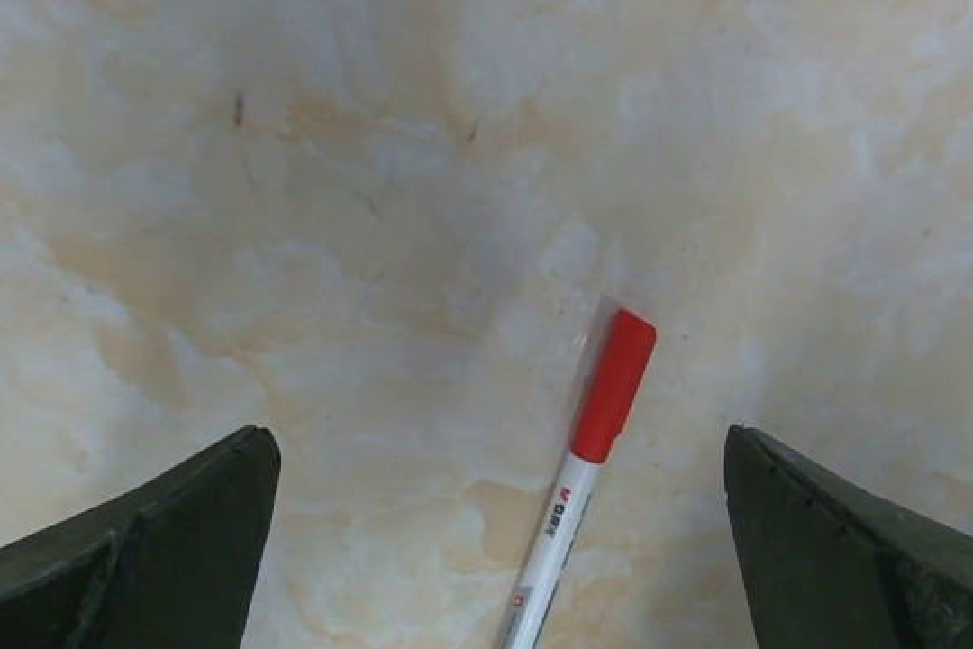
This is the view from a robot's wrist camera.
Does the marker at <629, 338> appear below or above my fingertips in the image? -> Above
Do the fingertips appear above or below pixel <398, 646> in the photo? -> Above
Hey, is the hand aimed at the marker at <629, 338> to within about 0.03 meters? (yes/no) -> No
